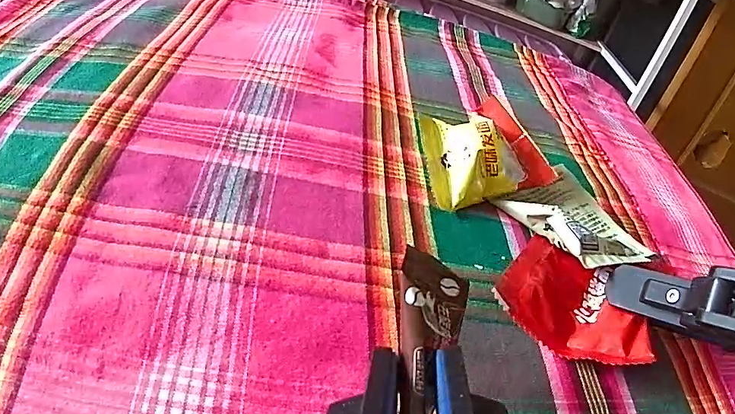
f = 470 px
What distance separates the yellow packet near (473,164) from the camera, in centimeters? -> 21.0 cm or so.
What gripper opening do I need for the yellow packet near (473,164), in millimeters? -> Just about 40 mm.
